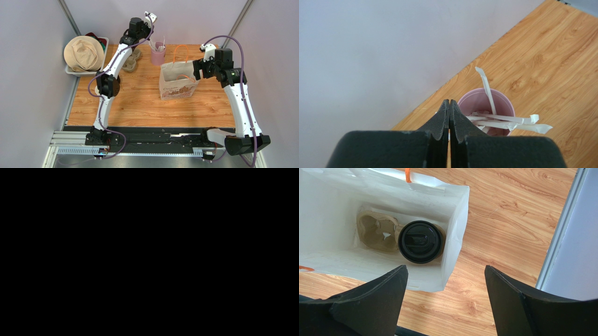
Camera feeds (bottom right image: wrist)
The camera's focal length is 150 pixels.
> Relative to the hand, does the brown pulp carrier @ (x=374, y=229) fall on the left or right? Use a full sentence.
In the photo, the brown pulp carrier @ (x=374, y=229) is found to the left of the gripper.
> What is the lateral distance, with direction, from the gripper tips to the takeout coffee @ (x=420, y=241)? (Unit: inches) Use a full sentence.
Centering the tool tip on the takeout coffee @ (x=420, y=241) calls for a sideways translation of 2.0 inches left.
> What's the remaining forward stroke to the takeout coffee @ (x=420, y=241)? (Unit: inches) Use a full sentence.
The fingertips would come level with the takeout coffee @ (x=420, y=241) after a forward move of 4.8 inches.
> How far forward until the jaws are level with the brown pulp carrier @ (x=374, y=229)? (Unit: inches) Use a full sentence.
Counting only the direction the gripper points, the brown pulp carrier @ (x=374, y=229) is ahead of the jaw tips by 8.3 inches.
